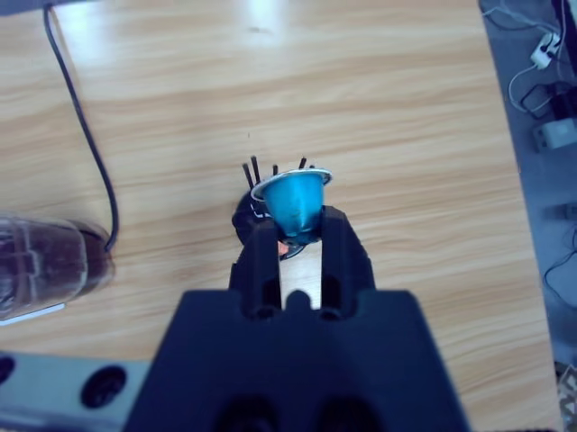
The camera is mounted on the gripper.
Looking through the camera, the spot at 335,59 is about 40 cm away.
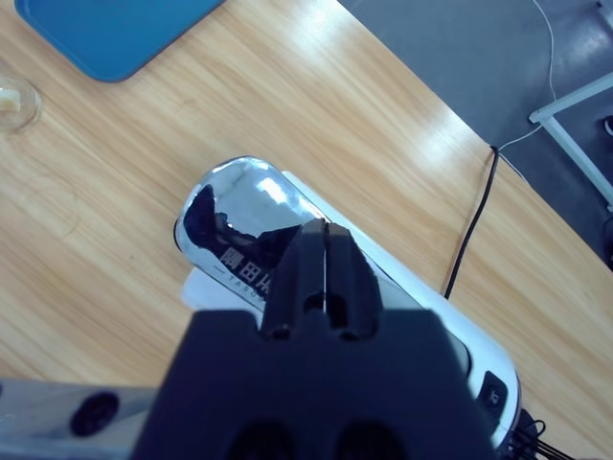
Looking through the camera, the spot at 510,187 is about 44 cm away.
